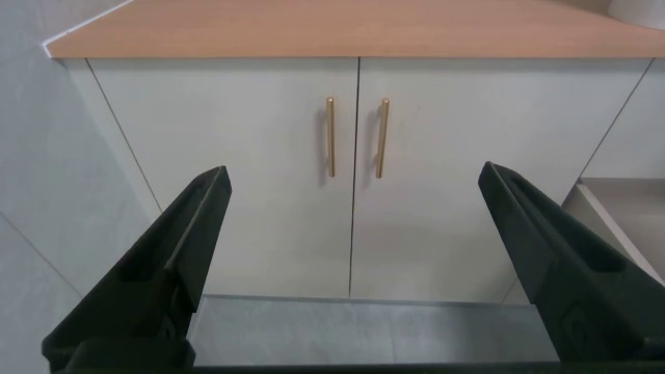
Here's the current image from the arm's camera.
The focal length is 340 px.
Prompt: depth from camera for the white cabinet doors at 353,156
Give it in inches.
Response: 23.4 inches

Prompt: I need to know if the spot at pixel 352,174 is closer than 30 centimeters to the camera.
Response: nope

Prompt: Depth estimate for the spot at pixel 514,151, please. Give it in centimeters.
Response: 56.8 centimeters

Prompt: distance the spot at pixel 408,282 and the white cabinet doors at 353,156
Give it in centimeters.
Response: 42.2 centimeters

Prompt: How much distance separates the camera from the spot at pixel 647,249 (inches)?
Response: 29.1 inches

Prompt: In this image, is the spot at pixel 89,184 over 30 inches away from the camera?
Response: nope

